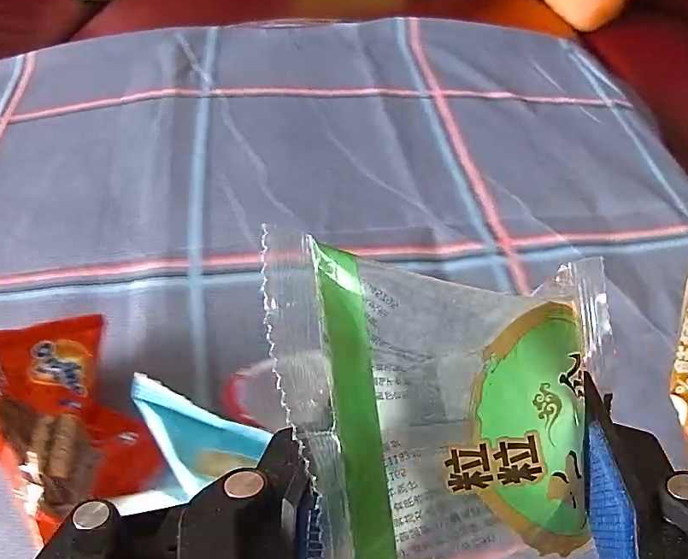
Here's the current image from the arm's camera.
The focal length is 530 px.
For this image, determine the depth of the red wrapper located at (50, 409).
(a) 17.1 centimeters
(b) 30.4 centimeters
a
Distance of point (225, 433) from the lens?
(a) 30.7 centimeters
(b) 16.3 centimeters
b
For this photo, is the light blue wrapper located at (195, 446) or point (94, 178) closer to the camera?
(a) the light blue wrapper located at (195, 446)
(b) point (94, 178)
a
Is point (467, 488) nearer to the camera than the checked cloth located at (178, 182), or the other way round?
(a) the checked cloth located at (178, 182)
(b) point (467, 488)
b
What's farther from the viewpoint: point (522, 119) or point (451, 455)?
(a) point (451, 455)
(b) point (522, 119)
b
What is the depth value of point (29, 310)?
(a) 24.2 centimeters
(b) 36.8 centimeters
a
Estimate the distance from the camera to point (36, 147).
(a) 53.3 centimeters
(b) 91.8 centimeters
(c) 30.9 centimeters
c
